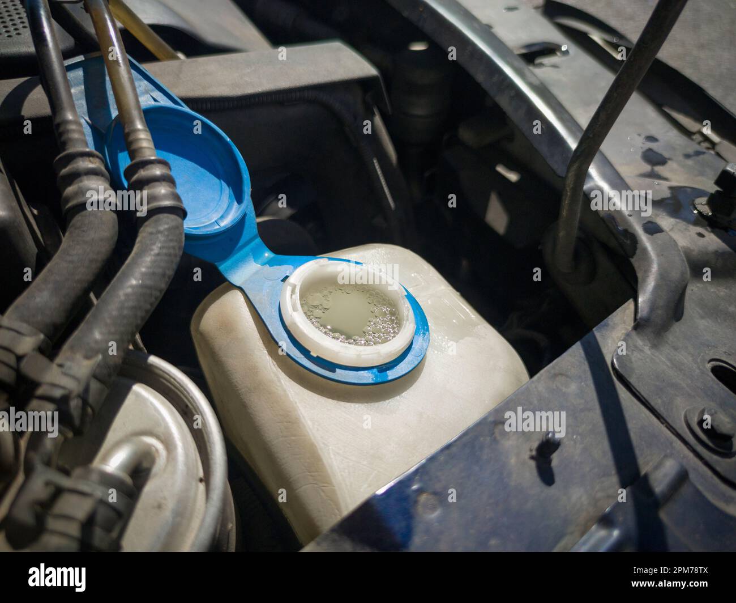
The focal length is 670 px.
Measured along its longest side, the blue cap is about 0.065 m.
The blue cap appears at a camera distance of 0.277 m.
